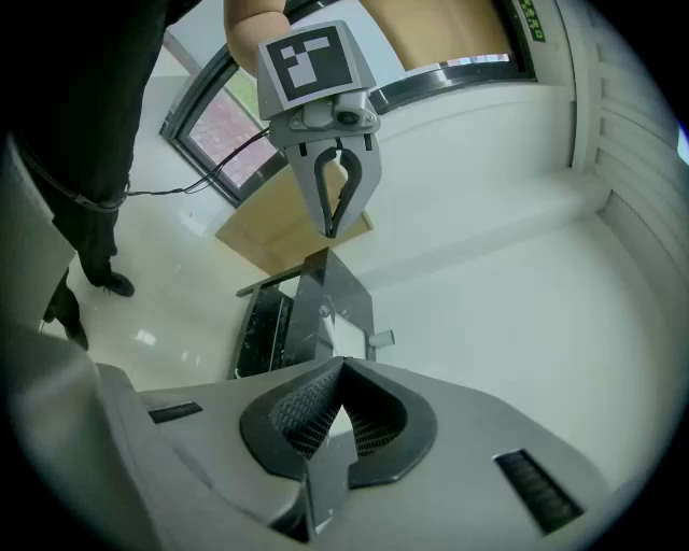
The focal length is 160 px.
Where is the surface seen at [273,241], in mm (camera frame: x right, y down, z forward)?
(-647, -299, 1410)

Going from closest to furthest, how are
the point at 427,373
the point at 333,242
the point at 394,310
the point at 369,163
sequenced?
the point at 369,163, the point at 427,373, the point at 394,310, the point at 333,242

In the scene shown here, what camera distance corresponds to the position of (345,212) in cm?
16.6

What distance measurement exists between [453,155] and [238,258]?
2.216 meters

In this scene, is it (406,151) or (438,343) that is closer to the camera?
(438,343)

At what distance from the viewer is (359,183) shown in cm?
15.4

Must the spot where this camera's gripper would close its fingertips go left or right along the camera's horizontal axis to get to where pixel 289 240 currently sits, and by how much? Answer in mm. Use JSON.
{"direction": "left", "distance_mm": 491}

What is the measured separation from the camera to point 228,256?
4.586 ft

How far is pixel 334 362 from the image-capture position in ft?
0.327

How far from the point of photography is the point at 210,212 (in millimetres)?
1333

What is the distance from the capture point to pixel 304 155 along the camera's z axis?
0.449ft

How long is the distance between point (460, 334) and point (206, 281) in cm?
188.3

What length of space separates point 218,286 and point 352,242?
1.264m

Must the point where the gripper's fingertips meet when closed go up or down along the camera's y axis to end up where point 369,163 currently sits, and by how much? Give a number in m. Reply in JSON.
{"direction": "up", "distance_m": 0.165}

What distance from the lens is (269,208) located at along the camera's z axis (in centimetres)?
115.8

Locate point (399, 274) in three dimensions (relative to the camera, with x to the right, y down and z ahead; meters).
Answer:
(0.393, 0.006, 1.122)

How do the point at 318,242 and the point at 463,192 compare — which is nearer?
the point at 463,192

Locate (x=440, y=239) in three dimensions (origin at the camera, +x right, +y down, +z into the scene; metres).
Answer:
(0.613, -0.222, 0.938)

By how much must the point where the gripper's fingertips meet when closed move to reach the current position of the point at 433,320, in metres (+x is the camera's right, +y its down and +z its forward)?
(0.534, 0.221, 0.773)

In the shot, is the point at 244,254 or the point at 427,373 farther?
the point at 244,254

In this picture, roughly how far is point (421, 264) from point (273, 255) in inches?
51.97

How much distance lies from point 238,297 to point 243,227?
2.100 feet

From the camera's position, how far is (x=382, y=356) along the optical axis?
3.055 feet

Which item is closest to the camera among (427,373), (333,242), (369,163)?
(369,163)

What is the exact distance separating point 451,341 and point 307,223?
1.285 meters

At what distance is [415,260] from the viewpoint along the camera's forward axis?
3.347 feet

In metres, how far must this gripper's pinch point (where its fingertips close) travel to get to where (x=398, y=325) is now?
0.990
